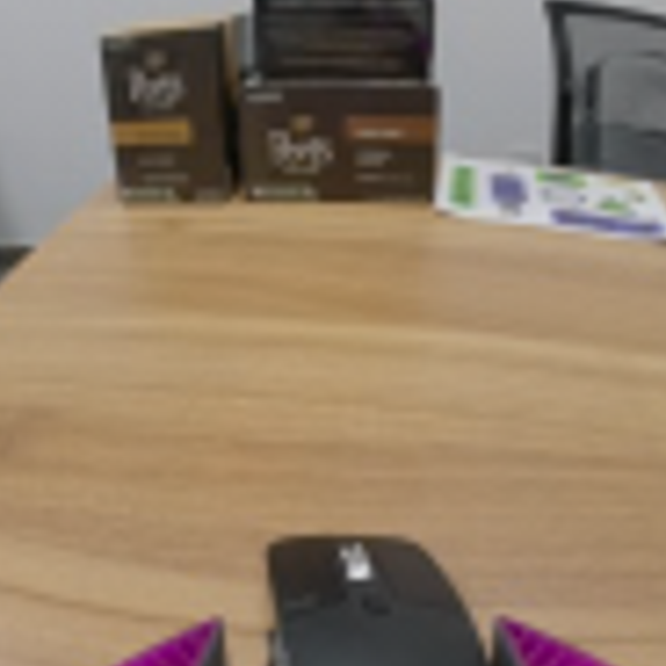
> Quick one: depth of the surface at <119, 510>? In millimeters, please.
I'd estimate 245 mm.
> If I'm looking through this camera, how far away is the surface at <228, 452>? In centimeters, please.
I'd estimate 27.2 cm.
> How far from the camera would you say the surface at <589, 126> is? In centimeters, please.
Somewhere near 86.4 cm.
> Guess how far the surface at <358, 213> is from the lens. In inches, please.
It's 18.7 in away.
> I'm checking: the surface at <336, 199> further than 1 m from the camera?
no
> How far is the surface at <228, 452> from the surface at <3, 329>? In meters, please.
approx 0.195 m
